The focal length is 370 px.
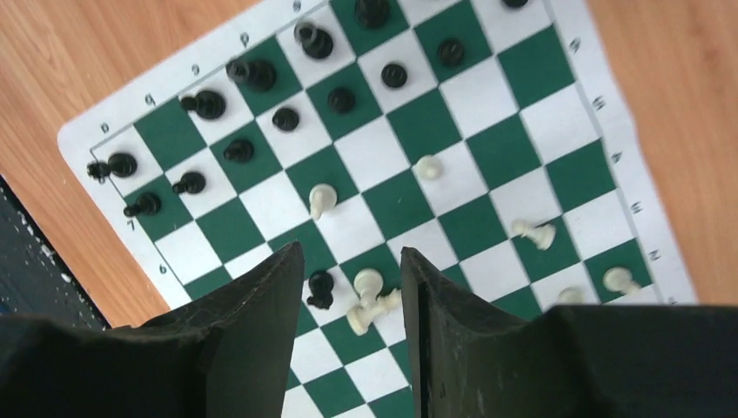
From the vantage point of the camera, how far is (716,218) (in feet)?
0.787

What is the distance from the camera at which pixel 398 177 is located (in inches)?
9.57

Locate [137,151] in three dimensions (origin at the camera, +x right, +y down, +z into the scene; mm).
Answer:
(-153, -37, 248)

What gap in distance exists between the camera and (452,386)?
6.5 cm

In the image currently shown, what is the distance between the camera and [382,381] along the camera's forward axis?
282 mm

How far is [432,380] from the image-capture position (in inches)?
3.21

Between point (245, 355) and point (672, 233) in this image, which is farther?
point (672, 233)

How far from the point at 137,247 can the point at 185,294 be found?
4.7 centimetres

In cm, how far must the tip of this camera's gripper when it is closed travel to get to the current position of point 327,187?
10.0

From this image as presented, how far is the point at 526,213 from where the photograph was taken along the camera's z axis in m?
0.244

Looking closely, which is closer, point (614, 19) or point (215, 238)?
point (614, 19)

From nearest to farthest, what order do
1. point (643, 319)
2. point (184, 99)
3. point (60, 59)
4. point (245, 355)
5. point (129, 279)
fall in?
point (643, 319), point (245, 355), point (184, 99), point (60, 59), point (129, 279)

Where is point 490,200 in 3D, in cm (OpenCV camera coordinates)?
(8.2, -0.4, 24.3)

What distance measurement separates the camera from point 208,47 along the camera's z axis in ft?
0.752

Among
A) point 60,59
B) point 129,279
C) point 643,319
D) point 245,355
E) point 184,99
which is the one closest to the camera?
point 643,319

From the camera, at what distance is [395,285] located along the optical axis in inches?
10.29

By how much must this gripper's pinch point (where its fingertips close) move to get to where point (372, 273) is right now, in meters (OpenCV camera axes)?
(0.011, 0.027, 0.108)

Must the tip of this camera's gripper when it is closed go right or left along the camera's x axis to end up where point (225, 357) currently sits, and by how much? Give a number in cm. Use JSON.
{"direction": "left", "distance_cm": 2.0}

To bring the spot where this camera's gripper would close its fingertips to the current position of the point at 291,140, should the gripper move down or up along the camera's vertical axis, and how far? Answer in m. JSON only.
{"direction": "up", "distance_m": 0.060}

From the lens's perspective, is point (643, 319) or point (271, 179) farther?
point (271, 179)

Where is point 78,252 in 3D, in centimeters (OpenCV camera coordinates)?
(-20.9, 3.3, 27.0)

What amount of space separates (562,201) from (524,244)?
0.120 ft

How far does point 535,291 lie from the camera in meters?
0.258

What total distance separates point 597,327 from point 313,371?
28.2cm

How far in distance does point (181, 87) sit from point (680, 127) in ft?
1.024

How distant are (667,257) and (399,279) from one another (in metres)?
0.180
